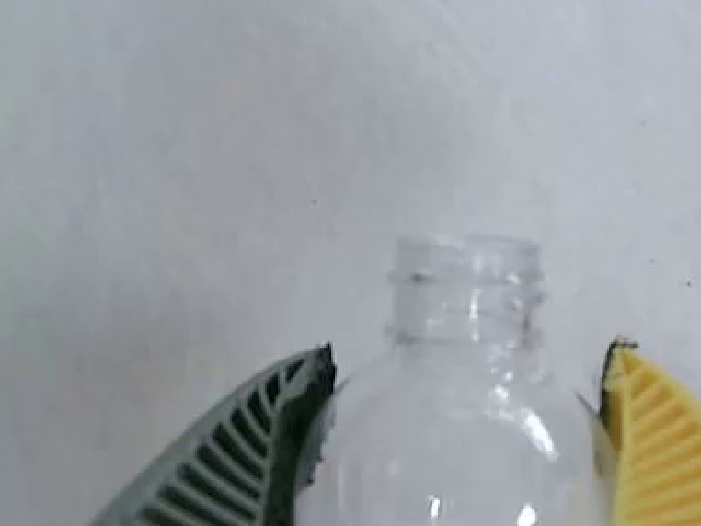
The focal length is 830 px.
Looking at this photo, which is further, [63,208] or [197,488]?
[63,208]

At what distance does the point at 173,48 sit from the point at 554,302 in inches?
4.48

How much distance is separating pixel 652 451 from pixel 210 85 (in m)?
0.143

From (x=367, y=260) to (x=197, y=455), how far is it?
0.351ft

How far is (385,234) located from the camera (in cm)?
20.8

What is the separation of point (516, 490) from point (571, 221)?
4.72 inches

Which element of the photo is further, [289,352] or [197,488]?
[289,352]

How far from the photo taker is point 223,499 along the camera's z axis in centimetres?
9.9

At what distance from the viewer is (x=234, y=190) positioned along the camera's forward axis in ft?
0.676

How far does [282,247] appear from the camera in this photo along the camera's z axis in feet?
0.675

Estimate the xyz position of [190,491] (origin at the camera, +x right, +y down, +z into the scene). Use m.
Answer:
(-0.018, 0.026, 0.099)

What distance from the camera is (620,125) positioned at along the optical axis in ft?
0.692

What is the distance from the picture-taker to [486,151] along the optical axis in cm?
21.0

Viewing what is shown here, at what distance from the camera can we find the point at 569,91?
21.2 cm

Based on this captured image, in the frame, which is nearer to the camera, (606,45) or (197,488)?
(197,488)

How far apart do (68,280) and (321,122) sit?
0.071 metres

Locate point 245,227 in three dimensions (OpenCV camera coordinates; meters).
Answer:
(-0.026, -0.009, 0.205)

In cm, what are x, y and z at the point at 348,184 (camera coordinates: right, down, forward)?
(0.0, -2.0, 20.8)

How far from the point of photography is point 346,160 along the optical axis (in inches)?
8.22

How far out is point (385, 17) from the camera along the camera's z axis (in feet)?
0.697

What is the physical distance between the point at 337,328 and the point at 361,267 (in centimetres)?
1.6
